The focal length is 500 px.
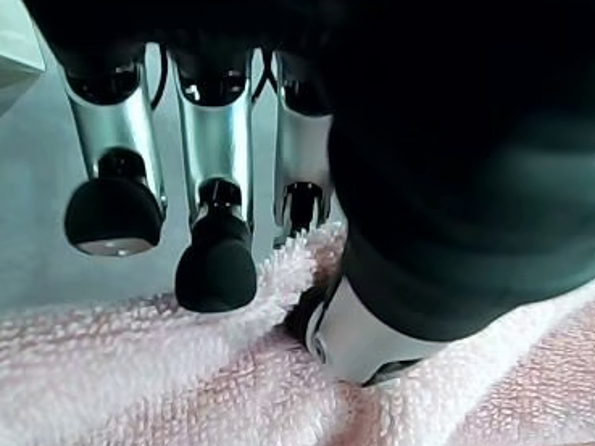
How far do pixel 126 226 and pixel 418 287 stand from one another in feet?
0.260

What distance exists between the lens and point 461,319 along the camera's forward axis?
0.273 feet

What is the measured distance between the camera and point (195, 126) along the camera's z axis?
140mm

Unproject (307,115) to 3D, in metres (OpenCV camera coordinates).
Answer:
(0.002, -0.025, 0.127)

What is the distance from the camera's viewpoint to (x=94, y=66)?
116mm

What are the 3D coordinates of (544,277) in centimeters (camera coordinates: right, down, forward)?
(3.4, 0.8, 7.0)

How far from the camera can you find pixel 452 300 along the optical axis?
7.7 cm

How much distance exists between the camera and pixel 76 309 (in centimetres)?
11.1

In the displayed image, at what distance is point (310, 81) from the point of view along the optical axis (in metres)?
0.121

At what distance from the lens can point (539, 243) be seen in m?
0.064

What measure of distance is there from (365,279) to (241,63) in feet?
0.218

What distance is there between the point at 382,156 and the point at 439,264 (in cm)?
1.8

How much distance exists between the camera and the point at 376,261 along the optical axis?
0.255 feet

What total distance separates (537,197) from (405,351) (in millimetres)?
47

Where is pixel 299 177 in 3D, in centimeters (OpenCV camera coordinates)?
(0.0, -1.1, 13.4)

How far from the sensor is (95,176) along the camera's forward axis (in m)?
0.134

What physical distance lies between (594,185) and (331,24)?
0.109ft
